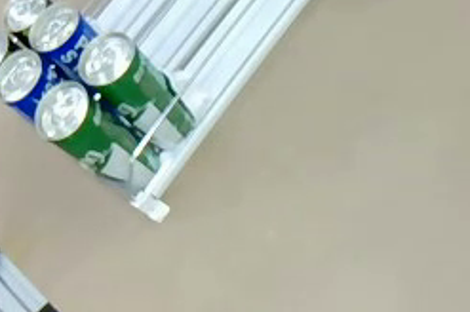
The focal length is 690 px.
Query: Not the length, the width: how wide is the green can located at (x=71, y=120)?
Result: About 4.8 cm
